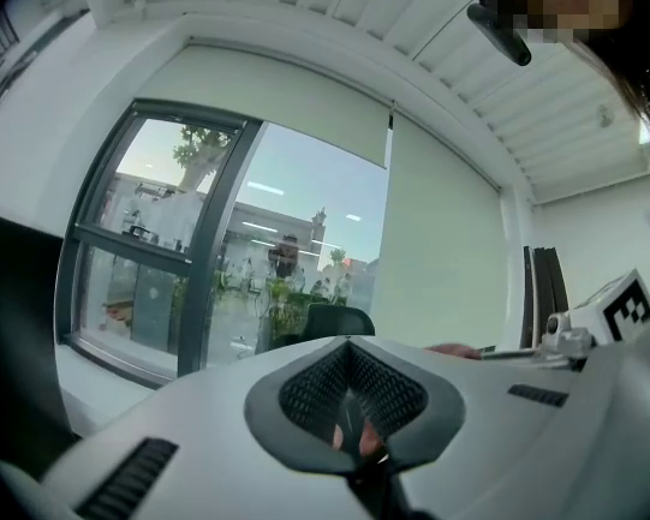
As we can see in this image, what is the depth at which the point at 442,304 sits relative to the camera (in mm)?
1090

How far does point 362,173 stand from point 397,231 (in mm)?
416

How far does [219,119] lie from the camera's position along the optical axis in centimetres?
80.1

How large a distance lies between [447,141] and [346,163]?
120.4 centimetres

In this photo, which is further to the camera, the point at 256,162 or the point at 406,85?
the point at 406,85

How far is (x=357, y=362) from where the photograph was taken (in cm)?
9.8

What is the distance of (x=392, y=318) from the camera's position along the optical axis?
0.97 m

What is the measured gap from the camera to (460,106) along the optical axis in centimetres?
104.8

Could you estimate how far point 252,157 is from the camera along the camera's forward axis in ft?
2.85

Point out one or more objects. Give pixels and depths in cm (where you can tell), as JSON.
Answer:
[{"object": "pale lowered blind", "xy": [442, 232], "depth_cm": 114.8}, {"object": "dark-framed window", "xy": [179, 244]}]

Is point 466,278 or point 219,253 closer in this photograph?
point 219,253

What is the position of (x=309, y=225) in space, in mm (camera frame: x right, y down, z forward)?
(-83, -181, 935)

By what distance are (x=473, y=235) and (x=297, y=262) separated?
1.50 m

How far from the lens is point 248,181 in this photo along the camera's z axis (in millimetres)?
864

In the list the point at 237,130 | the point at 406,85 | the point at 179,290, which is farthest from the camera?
the point at 406,85

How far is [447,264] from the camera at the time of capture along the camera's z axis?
113.5 cm

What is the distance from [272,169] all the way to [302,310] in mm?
753

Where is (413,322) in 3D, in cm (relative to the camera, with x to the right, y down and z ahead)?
(53.8, 39.3, 100.7)
